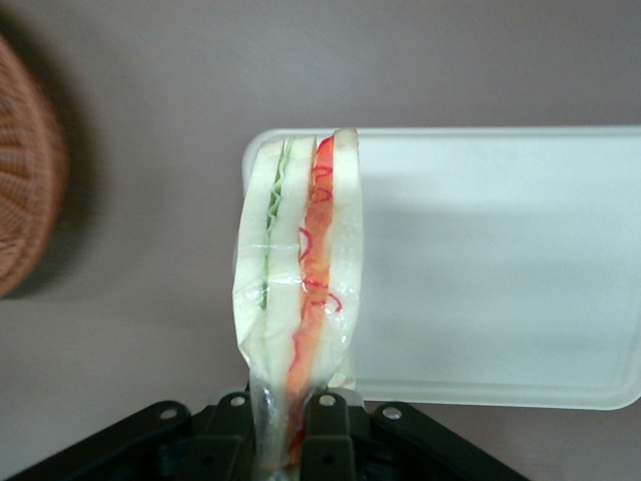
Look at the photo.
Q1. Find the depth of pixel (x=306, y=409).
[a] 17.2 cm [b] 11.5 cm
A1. [b] 11.5 cm

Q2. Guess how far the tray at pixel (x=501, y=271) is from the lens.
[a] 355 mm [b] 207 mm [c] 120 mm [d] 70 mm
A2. [a] 355 mm

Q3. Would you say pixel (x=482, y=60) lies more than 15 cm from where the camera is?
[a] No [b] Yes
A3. [b] Yes

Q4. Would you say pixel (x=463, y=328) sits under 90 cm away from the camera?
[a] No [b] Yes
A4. [b] Yes

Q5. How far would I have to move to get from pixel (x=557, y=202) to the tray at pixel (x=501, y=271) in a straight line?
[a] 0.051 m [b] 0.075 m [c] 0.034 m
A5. [b] 0.075 m

